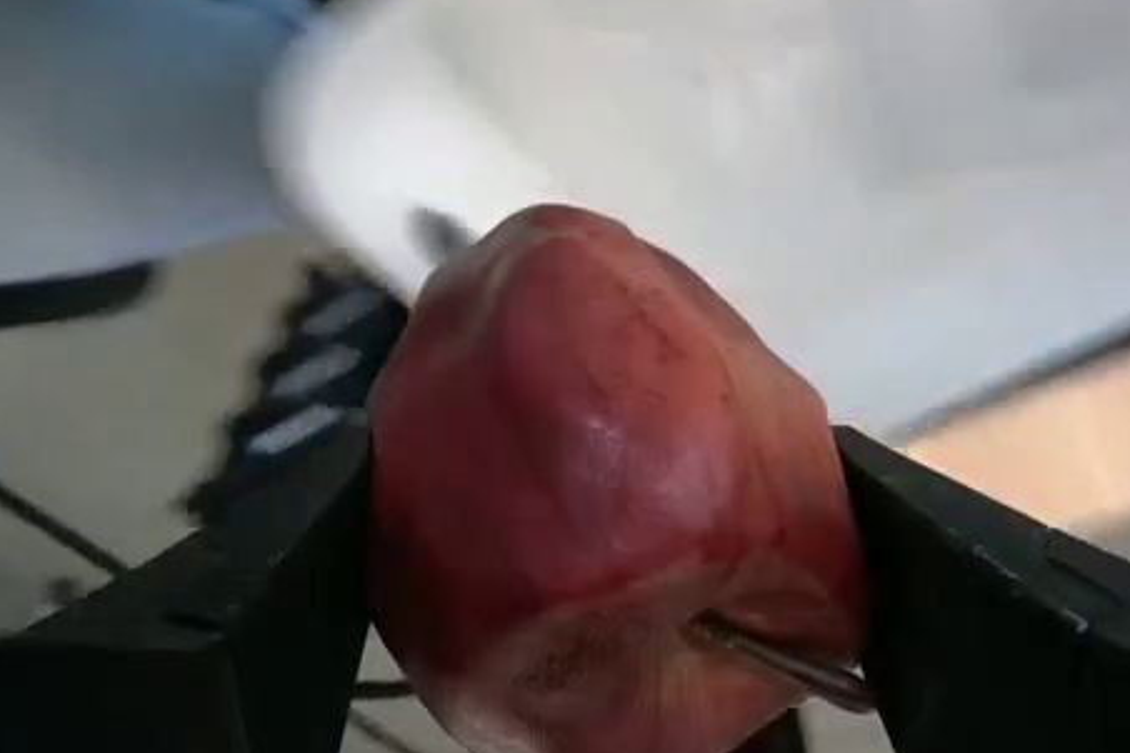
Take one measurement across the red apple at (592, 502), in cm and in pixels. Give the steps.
Physical span ≈ 5.7 cm
Endpoints: (384, 640), (793, 371)
Span in the image = √((793 − 384)² + (640 − 371)²) = 490 px
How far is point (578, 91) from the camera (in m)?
0.215
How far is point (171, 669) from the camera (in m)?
0.052
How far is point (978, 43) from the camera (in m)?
0.199
